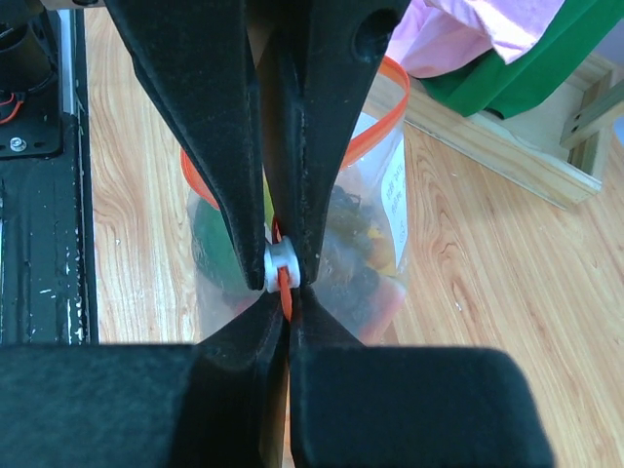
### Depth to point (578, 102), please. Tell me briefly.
Roughly 22in from the viewpoint.

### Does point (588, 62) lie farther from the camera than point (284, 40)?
Yes.

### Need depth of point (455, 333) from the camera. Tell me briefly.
Depth: 15in.

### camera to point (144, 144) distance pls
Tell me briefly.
Approximately 16in.

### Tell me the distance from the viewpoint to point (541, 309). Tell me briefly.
Point (541, 309) sits about 17in away.

